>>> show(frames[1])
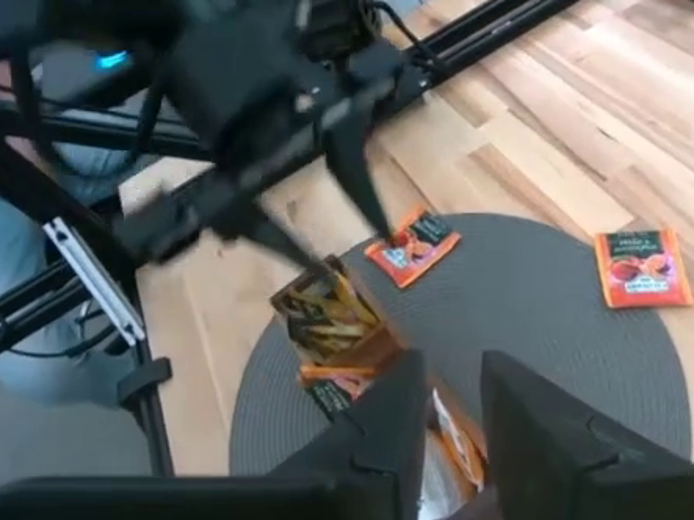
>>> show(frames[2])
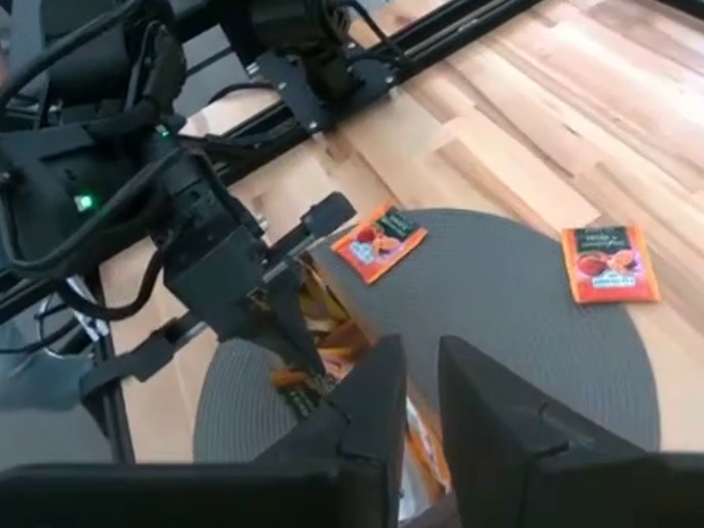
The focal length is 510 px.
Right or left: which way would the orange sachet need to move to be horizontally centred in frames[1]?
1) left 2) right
1)
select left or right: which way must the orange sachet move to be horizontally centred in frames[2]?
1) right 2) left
2)
